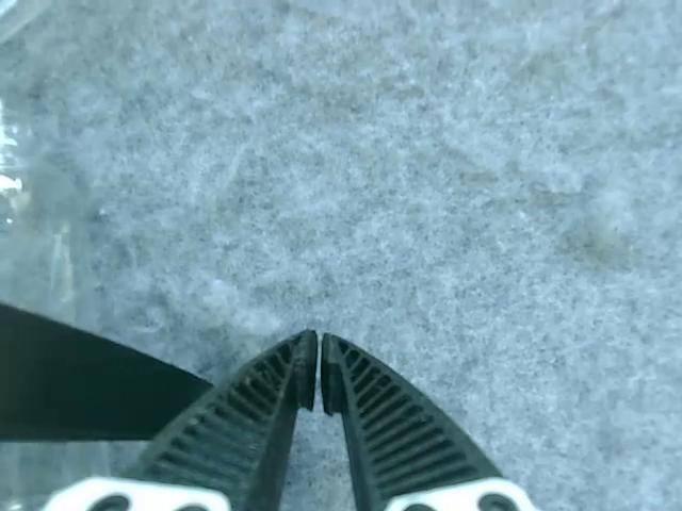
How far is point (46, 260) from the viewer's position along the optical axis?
0.148m

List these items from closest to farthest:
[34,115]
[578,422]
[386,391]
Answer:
[386,391], [578,422], [34,115]

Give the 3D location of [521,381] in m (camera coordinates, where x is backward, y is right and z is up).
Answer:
(-0.134, 0.047, -0.035)

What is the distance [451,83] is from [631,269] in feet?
0.249

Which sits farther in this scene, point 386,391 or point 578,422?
point 578,422

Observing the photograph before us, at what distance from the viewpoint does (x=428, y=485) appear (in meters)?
0.079

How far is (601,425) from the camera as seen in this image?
0.131m

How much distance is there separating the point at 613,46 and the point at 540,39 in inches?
0.85

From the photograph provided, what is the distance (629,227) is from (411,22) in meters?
0.090

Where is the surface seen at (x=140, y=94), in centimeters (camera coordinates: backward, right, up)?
(-15.4, -6.8, 5.2)

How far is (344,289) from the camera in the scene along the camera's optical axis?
14.1 cm

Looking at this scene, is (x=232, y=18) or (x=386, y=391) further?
(x=232, y=18)

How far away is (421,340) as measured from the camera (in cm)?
13.8

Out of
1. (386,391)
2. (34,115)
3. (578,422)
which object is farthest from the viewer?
(34,115)

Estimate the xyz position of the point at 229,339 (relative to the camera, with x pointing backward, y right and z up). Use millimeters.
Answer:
(-141, -36, -25)

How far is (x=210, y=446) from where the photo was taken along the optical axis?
0.084 meters

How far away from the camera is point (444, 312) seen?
138mm

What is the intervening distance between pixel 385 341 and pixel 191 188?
75 mm

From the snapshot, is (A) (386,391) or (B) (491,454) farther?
(B) (491,454)

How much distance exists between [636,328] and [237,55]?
14.5 centimetres

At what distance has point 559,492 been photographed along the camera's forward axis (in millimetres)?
130

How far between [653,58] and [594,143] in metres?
0.033

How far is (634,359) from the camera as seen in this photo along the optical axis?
0.133m
